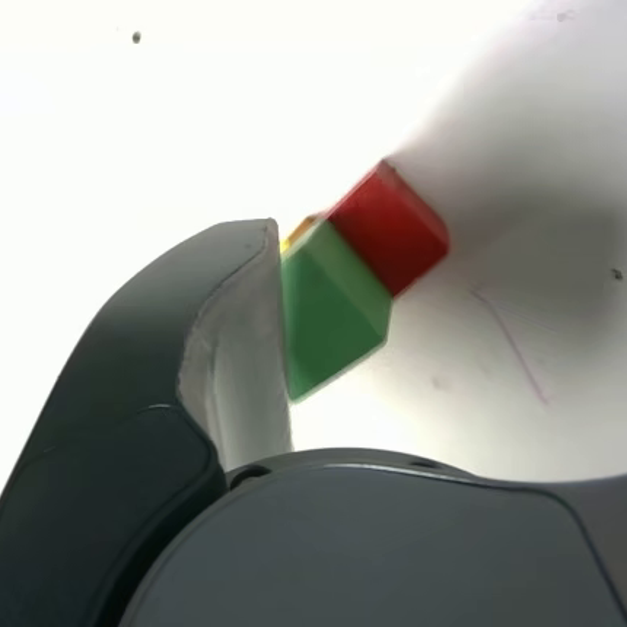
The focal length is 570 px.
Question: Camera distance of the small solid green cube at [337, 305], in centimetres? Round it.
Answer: The camera is 20 centimetres from the small solid green cube at [337, 305].

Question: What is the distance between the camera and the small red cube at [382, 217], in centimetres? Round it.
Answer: It's about 22 centimetres away.

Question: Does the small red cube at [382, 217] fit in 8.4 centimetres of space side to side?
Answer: yes

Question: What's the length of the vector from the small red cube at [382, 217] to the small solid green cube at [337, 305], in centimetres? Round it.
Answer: Straight line: 4 centimetres.

